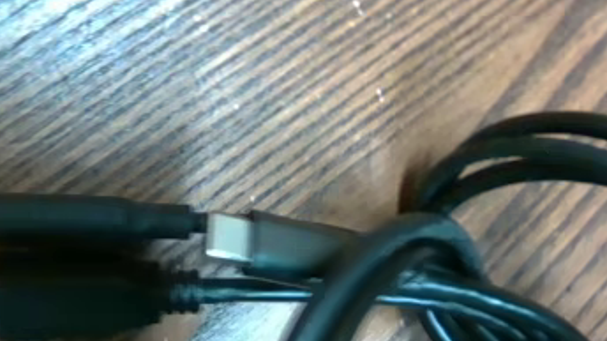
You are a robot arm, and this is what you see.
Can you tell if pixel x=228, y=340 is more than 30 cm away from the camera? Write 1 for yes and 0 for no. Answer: 0
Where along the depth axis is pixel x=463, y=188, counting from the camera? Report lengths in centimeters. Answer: about 13.1 cm
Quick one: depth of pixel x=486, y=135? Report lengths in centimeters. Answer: about 13.2 cm
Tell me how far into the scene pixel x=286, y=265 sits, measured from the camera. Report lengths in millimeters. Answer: about 104 mm
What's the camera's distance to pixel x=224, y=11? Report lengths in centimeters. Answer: about 11.3 cm
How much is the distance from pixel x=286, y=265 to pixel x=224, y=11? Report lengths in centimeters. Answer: about 5.0 cm
